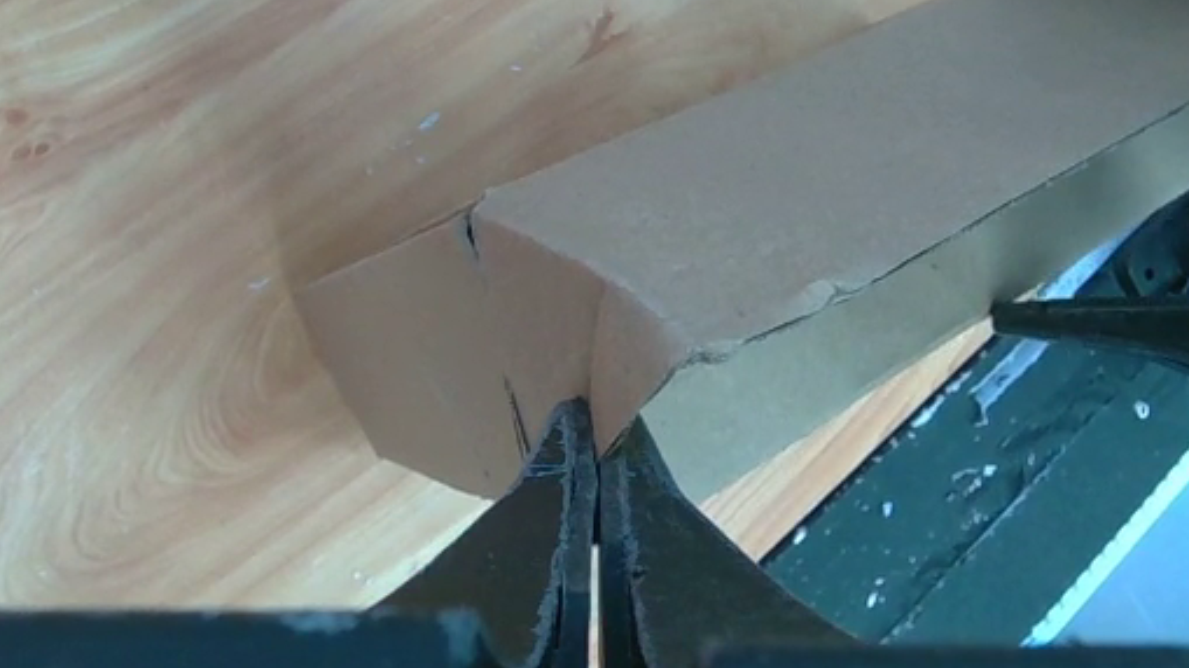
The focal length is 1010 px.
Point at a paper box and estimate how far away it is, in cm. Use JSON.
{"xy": [722, 269], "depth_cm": 12.8}
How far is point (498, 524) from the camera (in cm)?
9.9
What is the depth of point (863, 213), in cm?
13.6
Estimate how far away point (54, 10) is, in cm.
30.3
